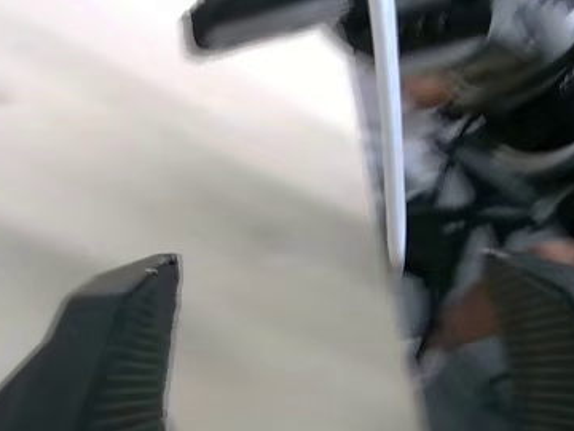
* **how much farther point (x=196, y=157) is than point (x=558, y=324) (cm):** 23.2
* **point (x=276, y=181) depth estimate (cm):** 33.3
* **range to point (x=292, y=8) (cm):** 16.8
